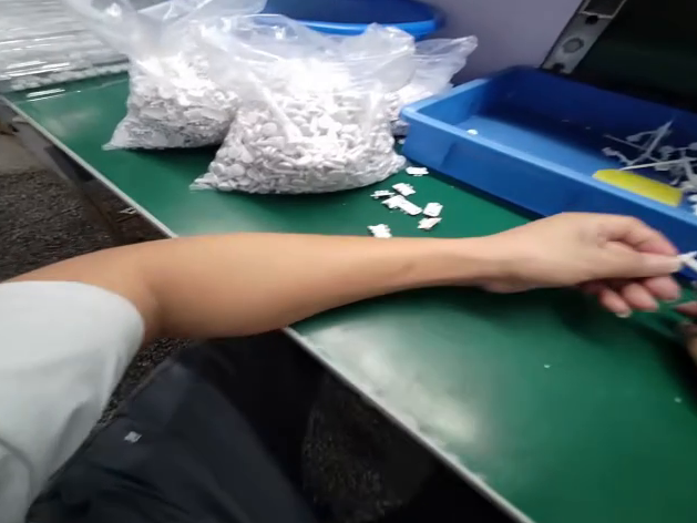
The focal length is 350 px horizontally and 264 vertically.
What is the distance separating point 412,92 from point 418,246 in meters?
0.351

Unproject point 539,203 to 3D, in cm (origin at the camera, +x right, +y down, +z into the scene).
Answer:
(20.0, -8.1, 35.8)

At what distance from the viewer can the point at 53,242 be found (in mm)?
1378

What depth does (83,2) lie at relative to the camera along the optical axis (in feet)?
0.762

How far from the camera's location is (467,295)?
285 mm

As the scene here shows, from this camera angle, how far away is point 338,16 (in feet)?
1.810

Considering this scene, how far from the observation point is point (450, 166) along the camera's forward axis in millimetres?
382

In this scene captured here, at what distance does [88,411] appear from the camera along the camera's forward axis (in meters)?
0.151

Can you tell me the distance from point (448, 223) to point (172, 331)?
0.858 feet

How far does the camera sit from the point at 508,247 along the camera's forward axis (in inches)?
9.26

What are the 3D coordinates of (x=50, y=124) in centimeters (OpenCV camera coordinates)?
(-43.1, -26.1, 45.8)

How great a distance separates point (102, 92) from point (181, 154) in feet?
0.892

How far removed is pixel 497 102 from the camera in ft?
1.820

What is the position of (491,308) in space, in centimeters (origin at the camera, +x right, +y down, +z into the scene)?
(11.2, 4.7, 28.7)

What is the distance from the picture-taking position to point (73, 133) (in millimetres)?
460

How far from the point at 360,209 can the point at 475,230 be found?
116 millimetres
